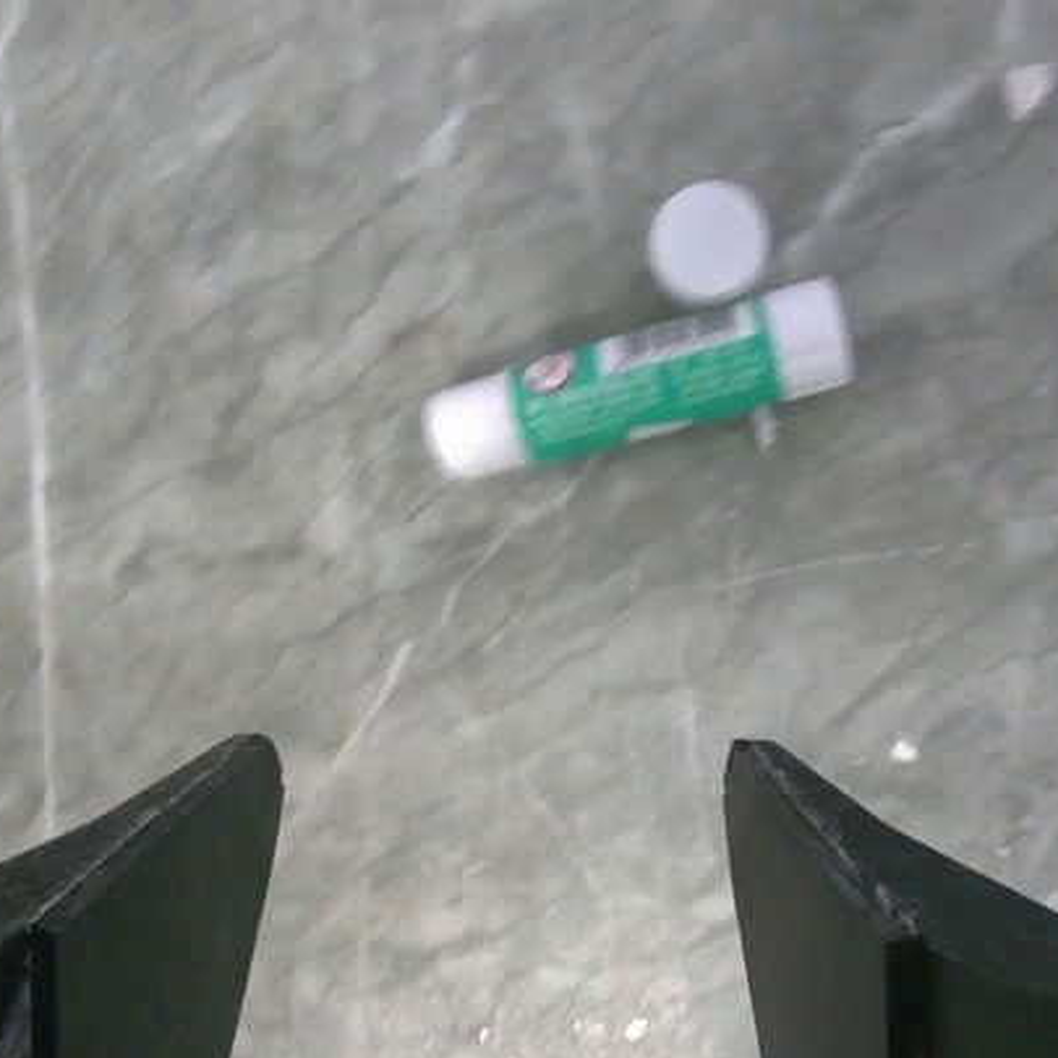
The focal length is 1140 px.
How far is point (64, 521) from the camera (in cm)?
24.6
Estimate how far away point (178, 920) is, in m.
0.111
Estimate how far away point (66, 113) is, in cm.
23.7
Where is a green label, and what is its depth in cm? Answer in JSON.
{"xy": [667, 377], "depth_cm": 19.9}
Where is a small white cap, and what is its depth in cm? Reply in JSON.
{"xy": [714, 228], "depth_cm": 19.6}
